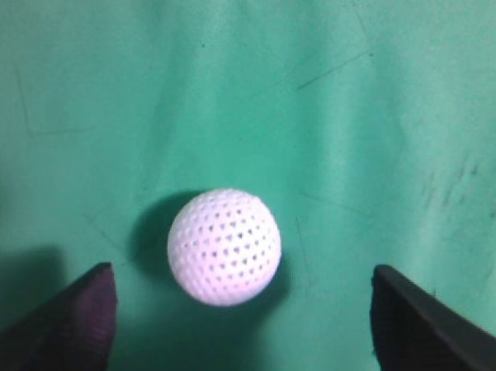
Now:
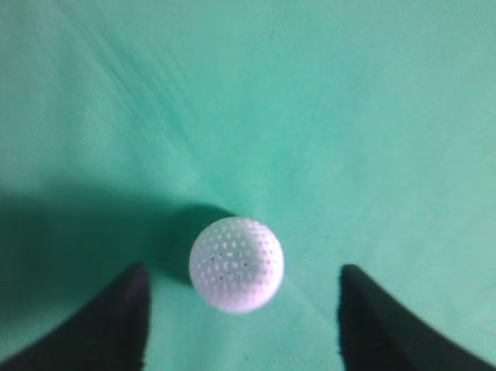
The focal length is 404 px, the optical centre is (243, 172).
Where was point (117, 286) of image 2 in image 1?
on the gripper
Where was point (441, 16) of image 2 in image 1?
out of view
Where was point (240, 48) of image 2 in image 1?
out of view
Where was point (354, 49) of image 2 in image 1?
out of view
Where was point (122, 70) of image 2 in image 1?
out of view
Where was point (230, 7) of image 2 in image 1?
out of view
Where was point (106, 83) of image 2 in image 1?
out of view
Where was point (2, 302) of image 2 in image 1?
out of view
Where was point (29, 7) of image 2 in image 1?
out of view
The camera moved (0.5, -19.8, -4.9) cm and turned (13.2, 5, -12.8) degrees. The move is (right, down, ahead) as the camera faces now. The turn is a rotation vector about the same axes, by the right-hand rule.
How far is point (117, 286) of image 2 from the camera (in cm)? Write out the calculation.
In image 1: it moves with the camera, so can't triangulate
Estimated depth ~ 9.8 cm
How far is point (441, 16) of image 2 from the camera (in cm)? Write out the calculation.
In image 1: out of view, so can't triangulate
Estimated depth ~ 22.1 cm
